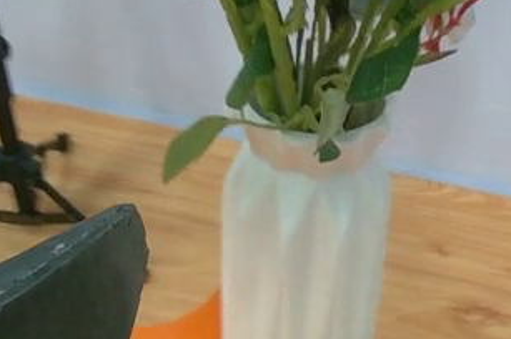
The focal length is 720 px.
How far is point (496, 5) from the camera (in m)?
0.567
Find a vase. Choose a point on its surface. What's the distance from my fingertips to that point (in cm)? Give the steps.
Where the fingertips would meet: at (333, 223), depth ≈ 14.9 cm
Vase: at (305, 299), depth ≈ 32.1 cm
Forward = object depth - fingertip depth = 32.1 - 14.9 = 17.2 cm
Right of the fingertips ≈ -2.0 cm
Down from the fingertips ≈ 5.5 cm
Distance = √(forward² + right² + down²) = √(17.2² + (-2.0)² + 5.5²) = 18.2 cm
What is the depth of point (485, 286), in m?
0.555
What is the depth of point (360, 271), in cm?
32.2
